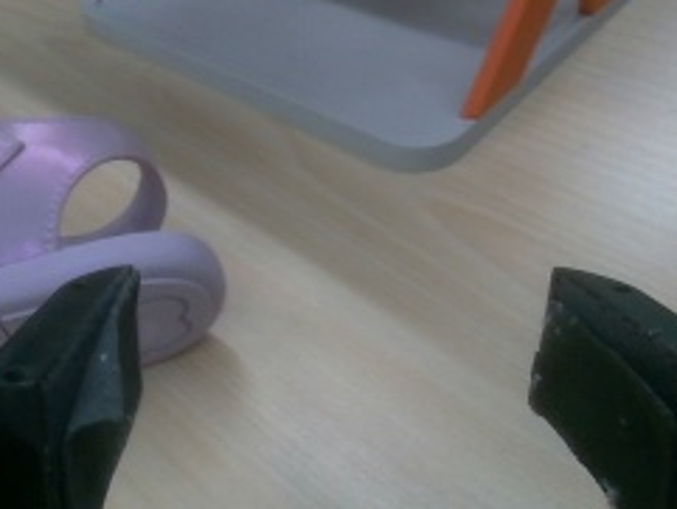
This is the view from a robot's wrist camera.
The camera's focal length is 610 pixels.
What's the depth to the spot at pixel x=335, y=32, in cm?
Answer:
30.4 centimetres.
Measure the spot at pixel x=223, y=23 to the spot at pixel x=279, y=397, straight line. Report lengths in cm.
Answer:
21.5 centimetres or so.
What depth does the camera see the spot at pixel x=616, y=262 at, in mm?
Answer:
Approximately 212 millimetres.
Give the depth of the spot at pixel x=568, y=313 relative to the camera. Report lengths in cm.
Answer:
Its depth is about 9.2 centimetres.
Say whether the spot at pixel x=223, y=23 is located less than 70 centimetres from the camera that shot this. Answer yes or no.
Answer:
yes
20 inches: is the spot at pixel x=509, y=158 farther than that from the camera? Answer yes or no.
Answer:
no
